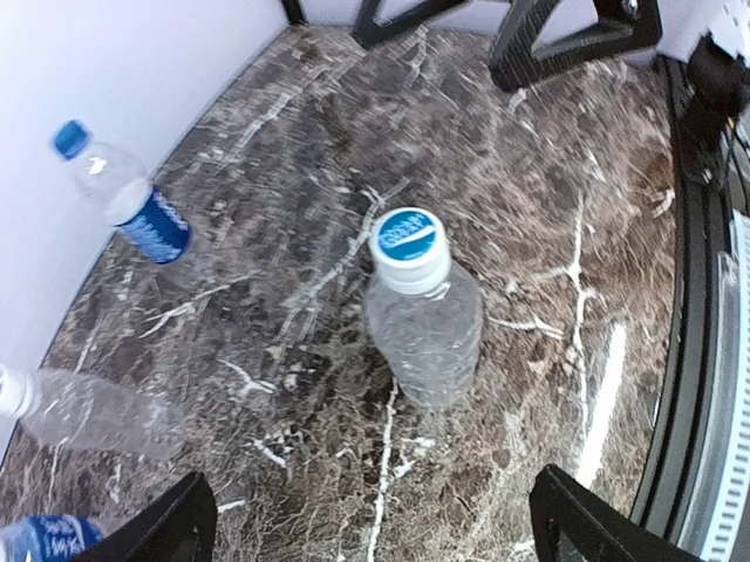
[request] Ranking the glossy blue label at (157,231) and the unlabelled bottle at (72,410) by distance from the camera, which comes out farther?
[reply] glossy blue label
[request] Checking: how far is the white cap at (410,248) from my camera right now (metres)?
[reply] 0.155
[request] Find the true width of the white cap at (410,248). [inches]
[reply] 1.2
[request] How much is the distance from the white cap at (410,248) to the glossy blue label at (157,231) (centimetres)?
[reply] 28.3
